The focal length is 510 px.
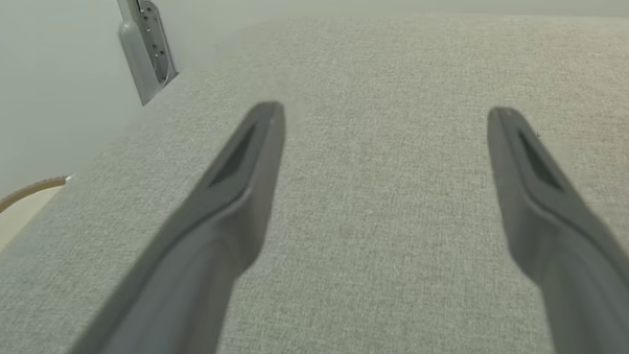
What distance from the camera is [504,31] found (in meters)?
0.450

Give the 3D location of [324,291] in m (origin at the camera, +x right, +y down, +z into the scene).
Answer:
(0.006, 0.056, 0.265)

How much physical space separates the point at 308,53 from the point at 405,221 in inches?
9.16

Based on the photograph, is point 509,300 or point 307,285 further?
point 307,285

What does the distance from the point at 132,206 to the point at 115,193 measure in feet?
0.080

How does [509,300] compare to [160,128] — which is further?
[160,128]

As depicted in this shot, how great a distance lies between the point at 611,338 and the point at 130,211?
12.20 inches

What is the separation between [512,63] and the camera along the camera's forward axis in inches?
15.59

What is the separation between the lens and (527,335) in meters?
0.230

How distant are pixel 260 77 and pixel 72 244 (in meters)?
0.197

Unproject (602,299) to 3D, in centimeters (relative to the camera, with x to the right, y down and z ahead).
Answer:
(3.8, 1.6, 6.7)

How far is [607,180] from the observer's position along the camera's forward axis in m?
0.282

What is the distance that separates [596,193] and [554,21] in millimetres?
264

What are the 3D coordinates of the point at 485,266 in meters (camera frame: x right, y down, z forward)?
(0.086, 0.045, 0.257)

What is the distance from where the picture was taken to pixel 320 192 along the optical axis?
313 mm

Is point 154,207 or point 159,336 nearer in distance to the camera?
point 159,336

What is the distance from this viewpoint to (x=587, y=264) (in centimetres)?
7.1

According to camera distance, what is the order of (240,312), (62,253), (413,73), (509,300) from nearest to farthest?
(509,300)
(240,312)
(62,253)
(413,73)

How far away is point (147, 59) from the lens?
964 millimetres

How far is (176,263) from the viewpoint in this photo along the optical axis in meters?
0.073

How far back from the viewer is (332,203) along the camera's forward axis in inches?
11.99

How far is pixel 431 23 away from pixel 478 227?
0.283m

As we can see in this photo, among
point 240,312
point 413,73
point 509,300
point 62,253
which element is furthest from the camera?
point 413,73
